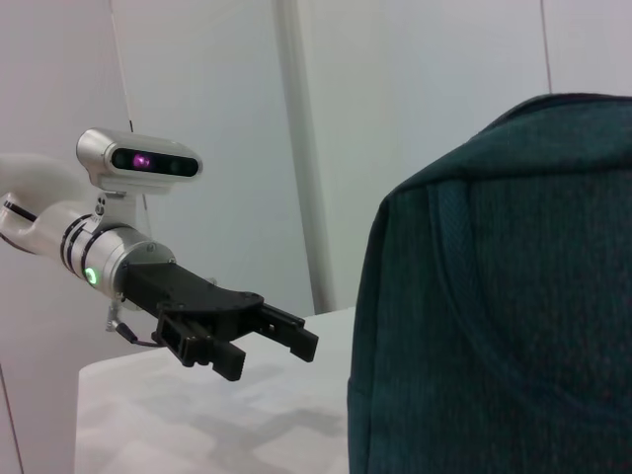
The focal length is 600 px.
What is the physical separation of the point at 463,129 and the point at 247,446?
52.6 cm

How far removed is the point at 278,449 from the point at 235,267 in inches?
37.95

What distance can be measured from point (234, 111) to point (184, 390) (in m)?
0.849

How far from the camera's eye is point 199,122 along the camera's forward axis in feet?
4.356

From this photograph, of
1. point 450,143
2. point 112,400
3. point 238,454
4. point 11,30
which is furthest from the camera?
point 11,30

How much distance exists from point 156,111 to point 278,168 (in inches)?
11.51

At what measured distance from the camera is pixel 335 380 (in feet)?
1.900

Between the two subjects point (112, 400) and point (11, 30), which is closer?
point (112, 400)

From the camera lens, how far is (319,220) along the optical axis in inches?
52.09

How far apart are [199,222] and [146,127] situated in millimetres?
238

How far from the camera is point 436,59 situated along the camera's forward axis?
84.0 centimetres

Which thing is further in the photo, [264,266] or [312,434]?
[264,266]

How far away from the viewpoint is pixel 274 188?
136.4 cm

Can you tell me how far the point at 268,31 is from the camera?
1.289m

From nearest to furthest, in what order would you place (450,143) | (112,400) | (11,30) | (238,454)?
(238,454), (112,400), (450,143), (11,30)

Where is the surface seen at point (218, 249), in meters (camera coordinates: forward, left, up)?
(1.391, 0.243, -0.025)

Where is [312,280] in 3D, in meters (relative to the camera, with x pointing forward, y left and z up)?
(1.413, 0.025, -0.100)

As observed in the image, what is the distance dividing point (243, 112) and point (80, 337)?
632mm

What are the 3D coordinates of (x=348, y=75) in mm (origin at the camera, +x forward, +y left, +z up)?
(1078, -45, 294)

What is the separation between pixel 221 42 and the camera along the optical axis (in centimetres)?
129.3

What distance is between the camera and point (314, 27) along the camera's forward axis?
1.168 metres

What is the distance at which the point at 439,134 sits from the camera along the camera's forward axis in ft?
2.833

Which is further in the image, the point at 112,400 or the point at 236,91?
the point at 236,91
